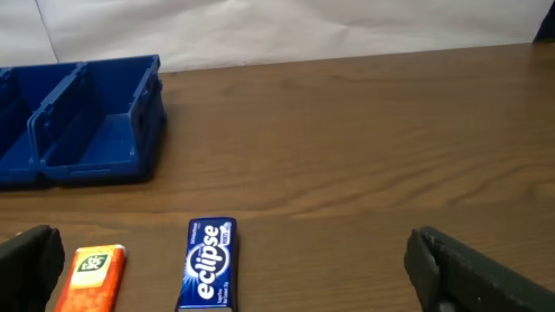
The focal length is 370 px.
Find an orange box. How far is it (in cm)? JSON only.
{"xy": [88, 295], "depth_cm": 25.4}
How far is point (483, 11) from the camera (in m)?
0.59
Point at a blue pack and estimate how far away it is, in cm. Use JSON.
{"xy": [208, 293], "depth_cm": 24.3}
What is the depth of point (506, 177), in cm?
34.9
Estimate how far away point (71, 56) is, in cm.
59.2
